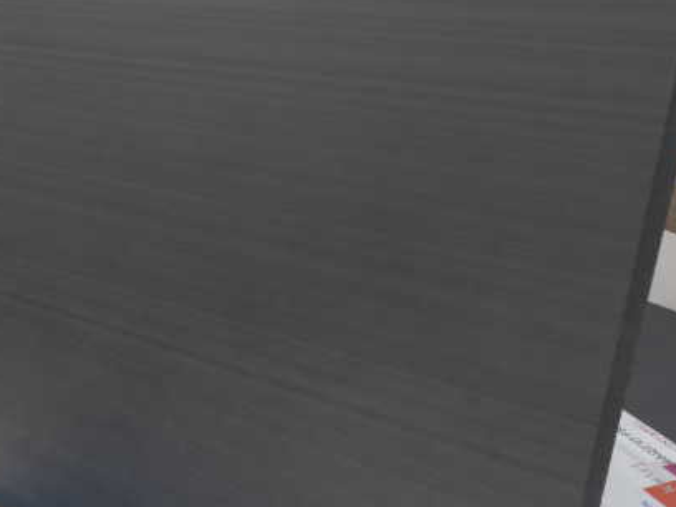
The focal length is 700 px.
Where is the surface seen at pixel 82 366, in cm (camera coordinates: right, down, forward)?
(-17.0, 7.5, 45.4)

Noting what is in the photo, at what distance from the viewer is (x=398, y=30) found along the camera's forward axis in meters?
0.302

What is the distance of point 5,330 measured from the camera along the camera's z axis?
48.1cm

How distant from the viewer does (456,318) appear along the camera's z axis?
325 mm

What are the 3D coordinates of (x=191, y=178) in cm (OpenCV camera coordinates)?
(-7.9, -4.1, 37.2)

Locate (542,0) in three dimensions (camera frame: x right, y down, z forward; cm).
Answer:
(7.8, -9.7, 27.4)

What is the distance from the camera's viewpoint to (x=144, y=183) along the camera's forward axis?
1.271 feet

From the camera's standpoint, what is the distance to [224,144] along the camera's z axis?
1.171 feet

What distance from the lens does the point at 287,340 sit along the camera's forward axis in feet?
1.221

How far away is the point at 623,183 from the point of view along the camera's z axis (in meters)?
0.279

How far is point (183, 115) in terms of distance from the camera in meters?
0.364

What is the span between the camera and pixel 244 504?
419 mm
